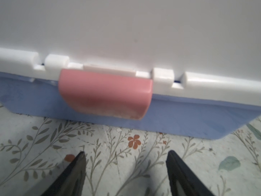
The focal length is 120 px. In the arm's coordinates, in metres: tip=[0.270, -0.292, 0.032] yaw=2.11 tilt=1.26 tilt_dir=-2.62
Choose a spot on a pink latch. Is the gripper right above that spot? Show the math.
Pink latch: pixel (105, 94)
Spot straight below the gripper: (124, 167)
Offset right in the picture ~ -0.013 m
Offset up in the picture ~ 0.010 m
Picture right, in the arm's axes = (cos(yaw), sin(yaw)) = (cos(2.11), sin(2.11)) = (-0.513, 0.858)
Picture up, in the arm's axes = (-sin(yaw), cos(yaw)) = (-0.858, -0.513)
Move = offset right * picture right + offset up * picture up = -0.013 * (-0.513, 0.858) + 0.010 * (-0.858, -0.513) = (-0.002, -0.016) m
Goal = tip + move = (0.270, -0.292) + (-0.002, -0.016) = (0.268, -0.308) m
Distance to move = sqrt((-0.002)**2 + (-0.016)**2) = 0.016 m
Lined up (within 0.02 m)? 0.016 < 0.02, so yes
